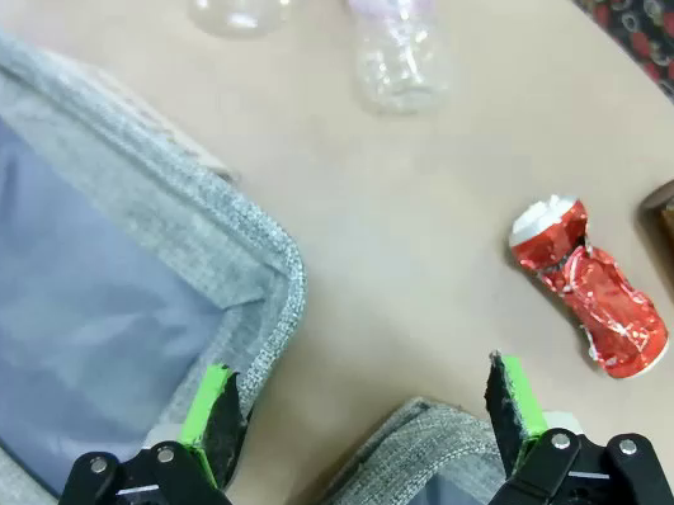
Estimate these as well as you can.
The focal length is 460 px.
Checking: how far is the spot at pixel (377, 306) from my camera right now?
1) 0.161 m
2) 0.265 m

2)

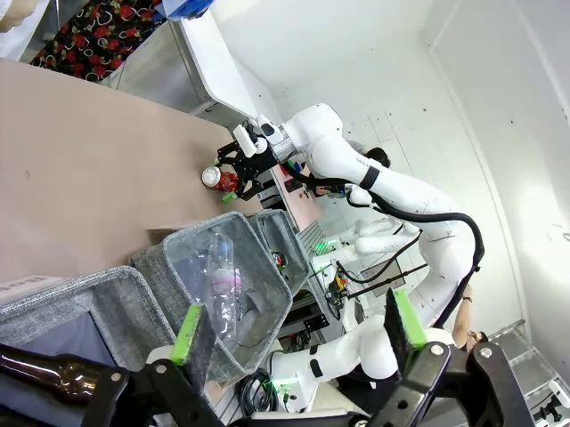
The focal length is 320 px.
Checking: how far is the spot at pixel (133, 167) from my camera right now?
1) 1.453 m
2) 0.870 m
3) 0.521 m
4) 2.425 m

3)

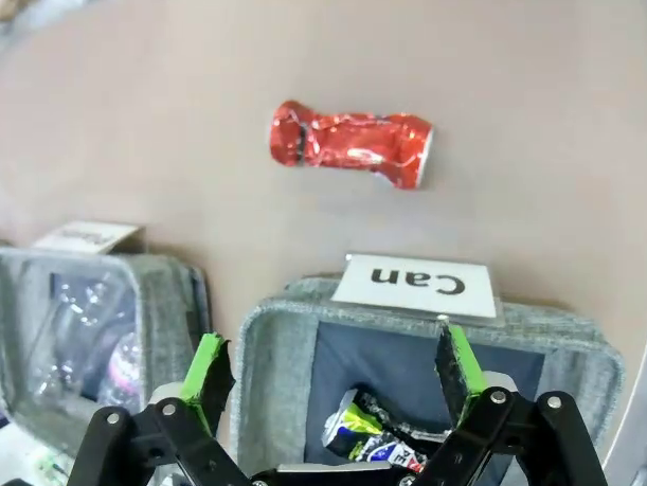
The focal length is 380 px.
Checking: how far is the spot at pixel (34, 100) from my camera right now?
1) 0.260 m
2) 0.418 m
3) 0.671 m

2)

